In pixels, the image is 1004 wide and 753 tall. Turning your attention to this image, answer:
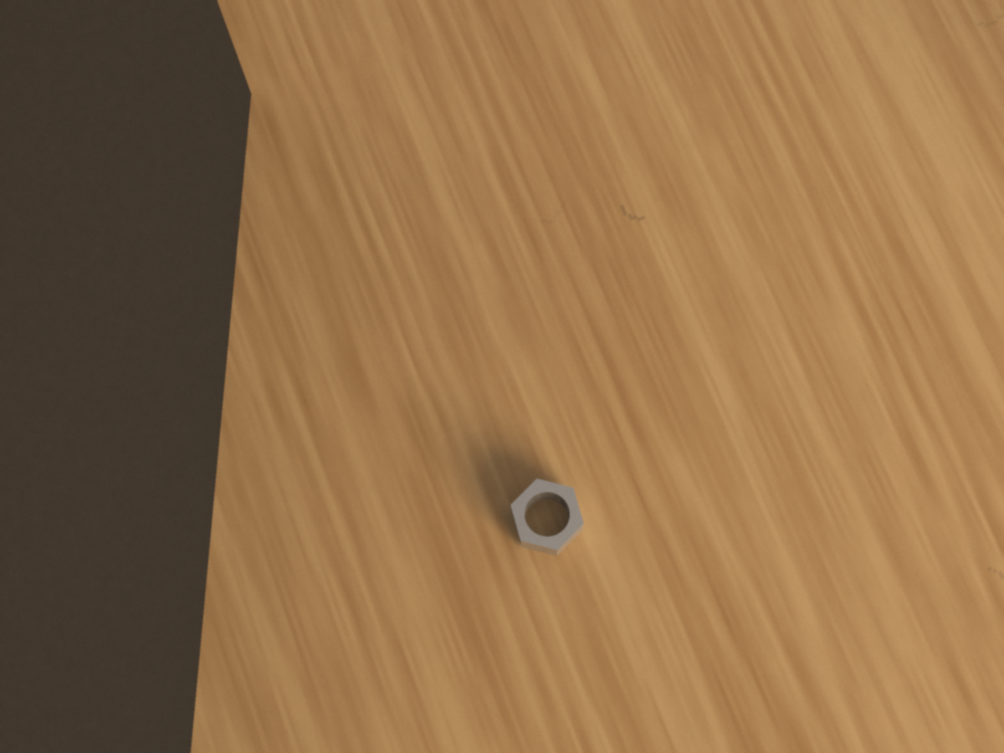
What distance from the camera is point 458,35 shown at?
361mm

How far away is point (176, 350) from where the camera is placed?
295 mm

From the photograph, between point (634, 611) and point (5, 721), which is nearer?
point (5, 721)

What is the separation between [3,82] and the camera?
7.80 inches

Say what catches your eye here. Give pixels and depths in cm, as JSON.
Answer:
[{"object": "nut", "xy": [546, 493], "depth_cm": 32.6}]

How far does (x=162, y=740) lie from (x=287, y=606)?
0.042m

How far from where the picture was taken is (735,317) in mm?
342

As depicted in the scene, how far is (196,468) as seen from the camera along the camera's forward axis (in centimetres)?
31.5

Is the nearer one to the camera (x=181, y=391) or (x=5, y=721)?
(x=5, y=721)

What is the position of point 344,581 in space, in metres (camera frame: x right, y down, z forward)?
(-0.031, 0.041, 0.328)

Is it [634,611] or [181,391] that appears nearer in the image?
[181,391]

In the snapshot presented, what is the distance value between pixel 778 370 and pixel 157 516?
0.130 metres

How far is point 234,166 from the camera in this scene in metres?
0.342

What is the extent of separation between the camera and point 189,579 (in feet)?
1.025

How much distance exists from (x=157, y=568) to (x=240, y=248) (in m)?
0.086

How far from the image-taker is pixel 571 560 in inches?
12.92

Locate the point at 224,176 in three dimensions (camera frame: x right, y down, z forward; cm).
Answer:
(-5.6, -4.0, 33.2)

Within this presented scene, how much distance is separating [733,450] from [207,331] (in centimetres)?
10.7
